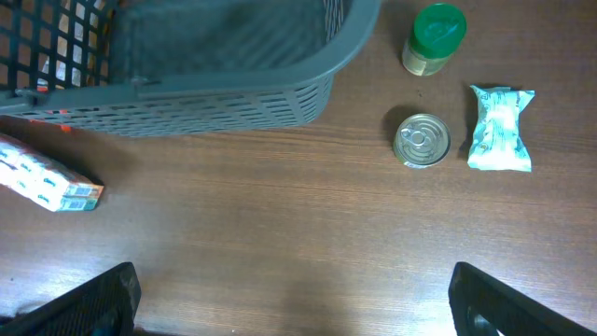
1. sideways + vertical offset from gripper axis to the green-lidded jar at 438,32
Right 18.4 cm, then up 6.8 cm
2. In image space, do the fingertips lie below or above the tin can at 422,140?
Below
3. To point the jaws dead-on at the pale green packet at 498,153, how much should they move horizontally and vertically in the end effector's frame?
Right 27.8 cm, then down 8.4 cm
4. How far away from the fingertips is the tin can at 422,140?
Approximately 38.7 cm
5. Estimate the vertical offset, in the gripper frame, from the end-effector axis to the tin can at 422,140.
Down 7.3 cm
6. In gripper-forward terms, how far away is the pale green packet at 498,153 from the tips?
Approximately 31.6 cm
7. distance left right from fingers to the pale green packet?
Right 27.8 cm
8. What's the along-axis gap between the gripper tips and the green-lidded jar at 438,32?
Approximately 35.8 cm
